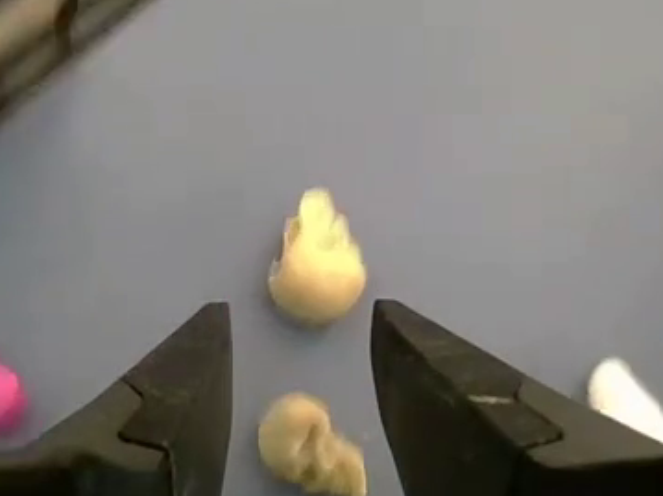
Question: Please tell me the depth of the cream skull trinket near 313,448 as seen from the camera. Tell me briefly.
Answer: Its depth is about 123 mm.

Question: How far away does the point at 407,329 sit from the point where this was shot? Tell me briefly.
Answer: The point at 407,329 sits about 95 mm away.

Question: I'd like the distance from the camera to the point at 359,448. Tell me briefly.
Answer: 133 mm, roughly.

